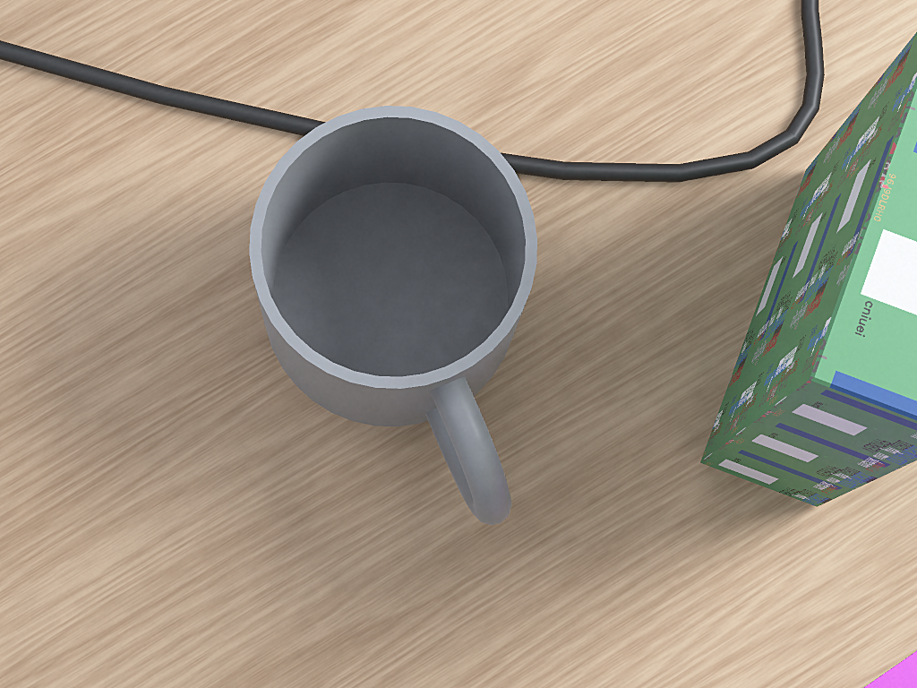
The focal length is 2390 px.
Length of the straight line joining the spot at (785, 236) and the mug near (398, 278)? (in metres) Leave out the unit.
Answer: 0.111
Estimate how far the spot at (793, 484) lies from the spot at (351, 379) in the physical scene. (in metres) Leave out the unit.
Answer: 0.134
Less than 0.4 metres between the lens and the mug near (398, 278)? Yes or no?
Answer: No
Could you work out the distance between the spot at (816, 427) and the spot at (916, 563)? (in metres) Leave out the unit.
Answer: 0.132
